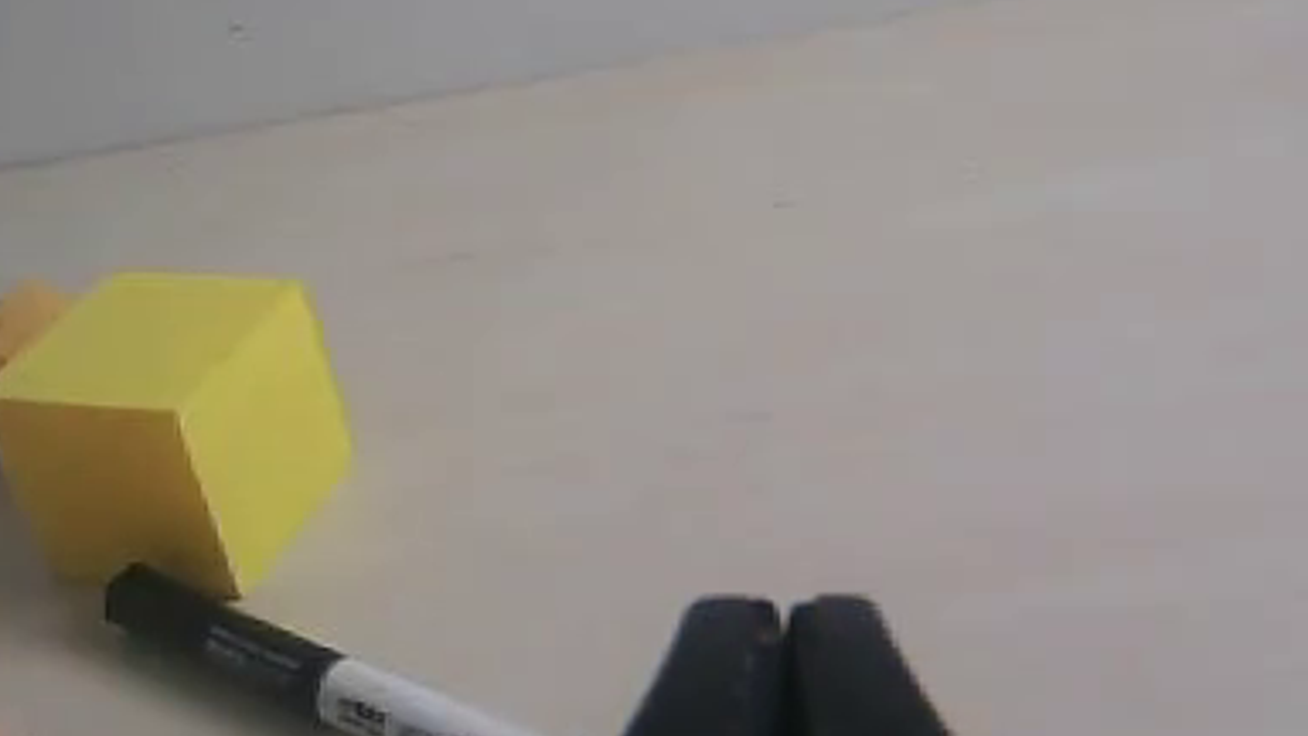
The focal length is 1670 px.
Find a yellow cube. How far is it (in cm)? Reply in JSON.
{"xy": [165, 431], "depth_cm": 40.6}
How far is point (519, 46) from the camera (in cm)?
68.9
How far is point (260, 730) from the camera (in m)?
0.39
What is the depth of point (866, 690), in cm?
10.0
